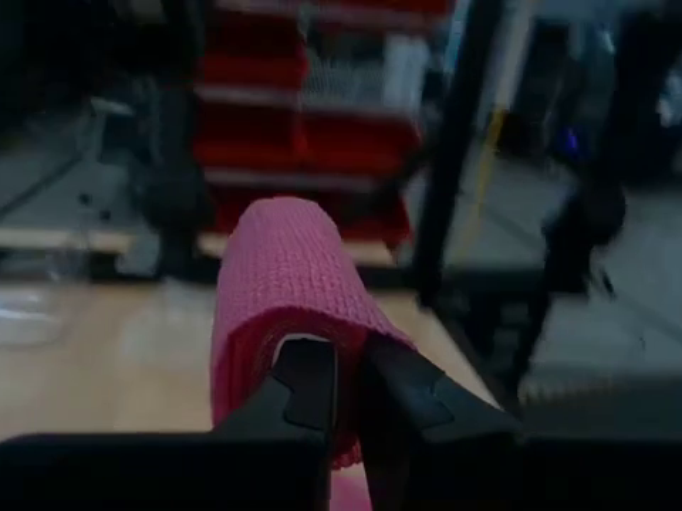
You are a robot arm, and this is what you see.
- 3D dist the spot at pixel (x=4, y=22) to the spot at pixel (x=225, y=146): 5.8 ft.
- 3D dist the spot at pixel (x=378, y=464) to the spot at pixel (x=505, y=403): 1.5 ft.
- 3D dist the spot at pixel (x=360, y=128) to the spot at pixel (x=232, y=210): 2.3 ft.
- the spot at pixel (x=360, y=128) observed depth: 7.0 ft.
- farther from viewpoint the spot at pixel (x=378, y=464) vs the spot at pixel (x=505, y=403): The spot at pixel (x=505, y=403).
